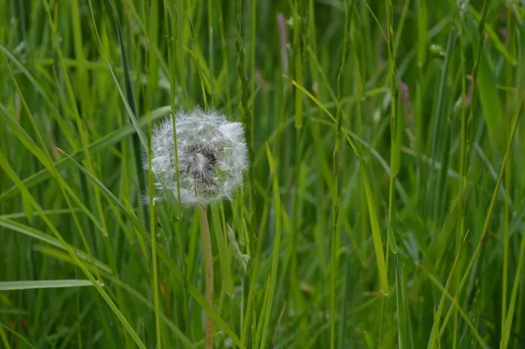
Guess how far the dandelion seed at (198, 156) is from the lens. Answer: Depth: 42.2 centimeters.
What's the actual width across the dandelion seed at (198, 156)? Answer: Maybe 4.4 centimeters.
